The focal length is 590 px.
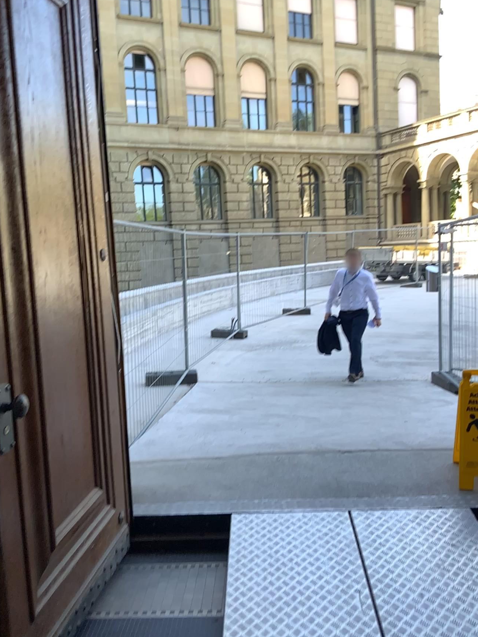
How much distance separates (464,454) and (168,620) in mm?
1714

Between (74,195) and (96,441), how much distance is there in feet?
3.63

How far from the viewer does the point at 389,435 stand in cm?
425

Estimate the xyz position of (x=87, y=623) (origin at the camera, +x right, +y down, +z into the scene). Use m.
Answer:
(-0.63, 1.27, 2.47)

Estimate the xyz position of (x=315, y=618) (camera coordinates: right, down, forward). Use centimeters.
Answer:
(29, 116, 231)

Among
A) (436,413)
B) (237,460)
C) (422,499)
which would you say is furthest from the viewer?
(436,413)

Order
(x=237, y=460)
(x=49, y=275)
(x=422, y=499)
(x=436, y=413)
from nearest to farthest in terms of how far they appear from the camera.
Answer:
(x=49, y=275), (x=422, y=499), (x=237, y=460), (x=436, y=413)

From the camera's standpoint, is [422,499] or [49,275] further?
[422,499]

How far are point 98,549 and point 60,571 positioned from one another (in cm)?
40

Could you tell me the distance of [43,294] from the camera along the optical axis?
2.14m

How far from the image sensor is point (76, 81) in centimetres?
243

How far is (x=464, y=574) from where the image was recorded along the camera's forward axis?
8.21 feet

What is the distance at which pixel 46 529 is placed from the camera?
2.11m

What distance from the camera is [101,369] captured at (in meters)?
2.75

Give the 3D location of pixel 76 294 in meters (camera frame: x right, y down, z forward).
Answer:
(-0.68, -0.10, 2.46)

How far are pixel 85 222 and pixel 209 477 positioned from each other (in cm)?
180

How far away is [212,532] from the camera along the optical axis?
3.07 metres

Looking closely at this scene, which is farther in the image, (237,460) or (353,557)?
(237,460)

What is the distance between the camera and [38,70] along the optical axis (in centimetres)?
214

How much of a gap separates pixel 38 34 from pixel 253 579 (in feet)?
7.72

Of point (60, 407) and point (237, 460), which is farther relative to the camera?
point (237, 460)

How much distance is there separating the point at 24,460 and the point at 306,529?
151cm

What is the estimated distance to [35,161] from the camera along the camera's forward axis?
2103 millimetres
